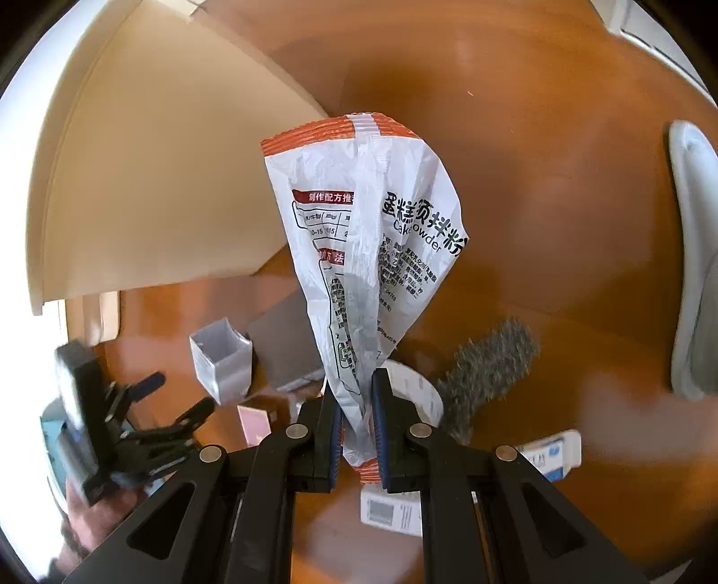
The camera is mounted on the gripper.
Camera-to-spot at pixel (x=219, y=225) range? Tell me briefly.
20.9 cm.
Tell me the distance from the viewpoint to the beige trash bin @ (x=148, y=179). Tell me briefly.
That's 11.8 cm.
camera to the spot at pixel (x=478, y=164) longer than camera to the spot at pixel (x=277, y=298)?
No
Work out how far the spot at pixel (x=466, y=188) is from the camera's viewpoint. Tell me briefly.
It's 23.2 cm away.
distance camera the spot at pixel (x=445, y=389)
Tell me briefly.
25.6 cm or so.
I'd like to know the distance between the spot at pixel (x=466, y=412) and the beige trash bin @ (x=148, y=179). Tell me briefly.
My estimate is 33.0 cm.
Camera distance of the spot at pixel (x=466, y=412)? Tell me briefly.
25.2 cm or so.
